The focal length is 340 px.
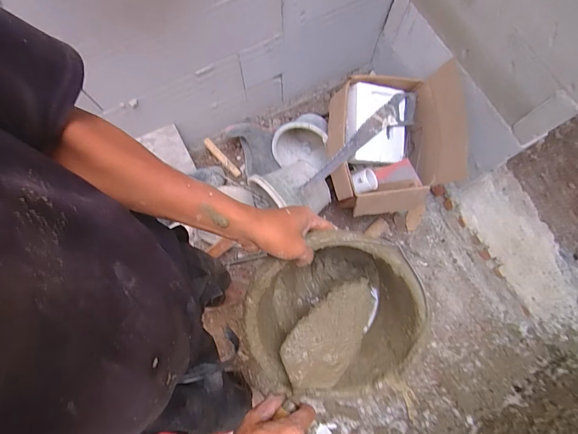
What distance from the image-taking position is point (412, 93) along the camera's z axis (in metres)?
1.164

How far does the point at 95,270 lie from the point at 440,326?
1.339m

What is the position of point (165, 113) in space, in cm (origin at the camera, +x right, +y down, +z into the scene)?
(-40.7, -34.0, 111.2)

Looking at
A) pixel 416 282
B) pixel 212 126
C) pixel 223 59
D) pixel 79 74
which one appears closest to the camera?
pixel 79 74

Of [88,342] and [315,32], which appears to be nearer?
[88,342]

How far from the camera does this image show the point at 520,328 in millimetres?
1289

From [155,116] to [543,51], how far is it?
1066 millimetres

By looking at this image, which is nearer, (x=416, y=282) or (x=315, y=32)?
(x=416, y=282)

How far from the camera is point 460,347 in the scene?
50.38 inches

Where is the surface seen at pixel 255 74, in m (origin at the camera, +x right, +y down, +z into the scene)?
(-0.114, -0.490, 1.158)

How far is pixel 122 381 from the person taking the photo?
27.0cm

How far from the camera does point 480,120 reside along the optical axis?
106.4cm

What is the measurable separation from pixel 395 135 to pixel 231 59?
597mm

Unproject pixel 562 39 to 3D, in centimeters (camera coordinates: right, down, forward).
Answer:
(58.4, -37.7, 71.9)

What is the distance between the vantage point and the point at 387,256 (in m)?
0.452

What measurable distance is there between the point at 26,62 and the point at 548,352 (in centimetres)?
166.0

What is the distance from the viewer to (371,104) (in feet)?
3.689

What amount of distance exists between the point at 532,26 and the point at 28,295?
101.8cm

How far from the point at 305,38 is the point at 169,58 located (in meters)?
0.443

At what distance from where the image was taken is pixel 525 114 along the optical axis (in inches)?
35.44

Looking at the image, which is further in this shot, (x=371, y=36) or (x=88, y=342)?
(x=371, y=36)

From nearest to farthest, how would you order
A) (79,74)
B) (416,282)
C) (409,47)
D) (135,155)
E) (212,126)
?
(79,74)
(135,155)
(416,282)
(409,47)
(212,126)

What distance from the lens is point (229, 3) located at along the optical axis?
2.837 ft
